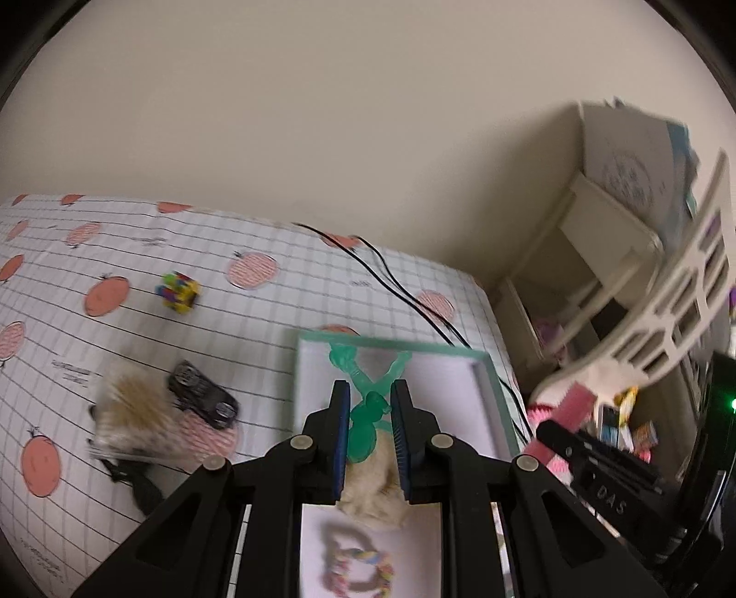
Input: Please tell me the depth of the white cloth at (276, 295) as seen from the camera.
Output: approximately 32.2cm
Input: How far away from the viewer does the spot at pixel (287, 223) sit?
Output: approximately 41.8cm
Input: Distance of the plain cream wall at (322, 115) relative to the white cloth at (276, 295)?
Output: approximately 26.7cm
